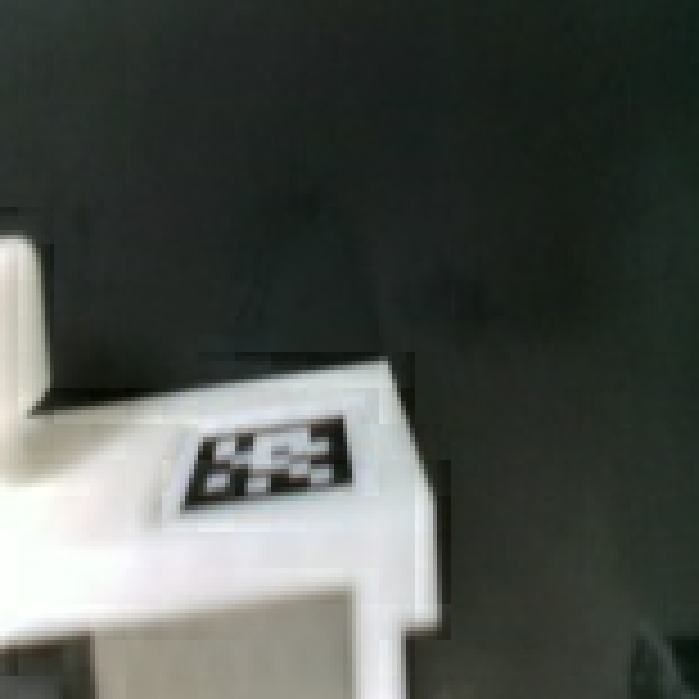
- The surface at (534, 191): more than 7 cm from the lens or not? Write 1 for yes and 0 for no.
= 1
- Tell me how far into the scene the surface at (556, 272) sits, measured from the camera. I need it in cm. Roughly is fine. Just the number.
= 12
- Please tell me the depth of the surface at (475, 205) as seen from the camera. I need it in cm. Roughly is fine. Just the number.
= 12
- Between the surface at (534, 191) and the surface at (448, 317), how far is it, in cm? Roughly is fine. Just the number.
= 2
